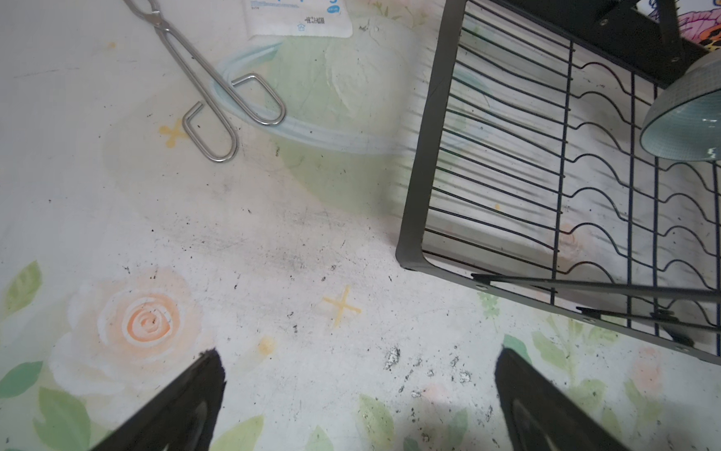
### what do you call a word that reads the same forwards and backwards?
a palindrome

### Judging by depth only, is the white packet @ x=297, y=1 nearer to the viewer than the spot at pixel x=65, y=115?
No

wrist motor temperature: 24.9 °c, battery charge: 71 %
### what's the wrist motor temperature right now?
24.9 °c

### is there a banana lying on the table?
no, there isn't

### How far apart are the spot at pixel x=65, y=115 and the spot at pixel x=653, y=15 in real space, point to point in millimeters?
About 512 millimeters.

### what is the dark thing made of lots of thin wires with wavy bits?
a dish rack

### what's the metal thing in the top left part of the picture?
a pair of tongs

